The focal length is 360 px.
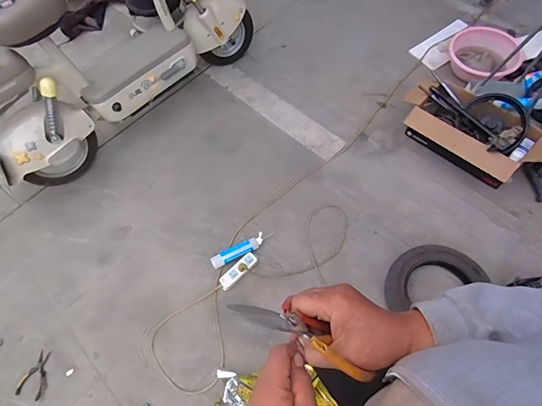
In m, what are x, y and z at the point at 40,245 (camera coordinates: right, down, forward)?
(-0.970, 0.179, 1.504)

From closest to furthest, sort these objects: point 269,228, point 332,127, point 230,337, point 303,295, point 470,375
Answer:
point 470,375
point 303,295
point 230,337
point 269,228
point 332,127

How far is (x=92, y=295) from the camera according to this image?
1417 millimetres

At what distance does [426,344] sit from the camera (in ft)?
1.107

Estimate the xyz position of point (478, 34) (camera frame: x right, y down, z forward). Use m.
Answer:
(1.188, -0.966, 2.044)

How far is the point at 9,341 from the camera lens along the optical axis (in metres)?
1.344

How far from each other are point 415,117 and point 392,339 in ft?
4.789

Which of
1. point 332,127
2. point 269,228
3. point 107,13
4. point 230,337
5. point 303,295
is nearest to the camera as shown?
point 303,295

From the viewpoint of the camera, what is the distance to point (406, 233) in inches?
60.42

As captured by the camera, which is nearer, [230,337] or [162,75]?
[230,337]

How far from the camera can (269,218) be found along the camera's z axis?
5.096ft

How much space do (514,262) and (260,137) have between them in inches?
47.56

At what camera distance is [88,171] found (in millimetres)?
1656

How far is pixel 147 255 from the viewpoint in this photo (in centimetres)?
148.4

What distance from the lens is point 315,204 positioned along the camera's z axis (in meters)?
1.585

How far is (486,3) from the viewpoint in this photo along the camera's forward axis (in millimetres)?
2227

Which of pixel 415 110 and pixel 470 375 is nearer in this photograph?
pixel 470 375

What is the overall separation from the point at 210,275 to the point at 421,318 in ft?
3.834

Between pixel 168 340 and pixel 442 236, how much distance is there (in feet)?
3.921

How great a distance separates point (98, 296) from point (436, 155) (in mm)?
1608

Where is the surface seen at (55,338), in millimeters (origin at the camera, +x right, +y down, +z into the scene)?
(-811, 511, 1351)

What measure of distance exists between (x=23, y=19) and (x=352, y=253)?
1.471 metres

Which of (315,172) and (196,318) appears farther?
(315,172)
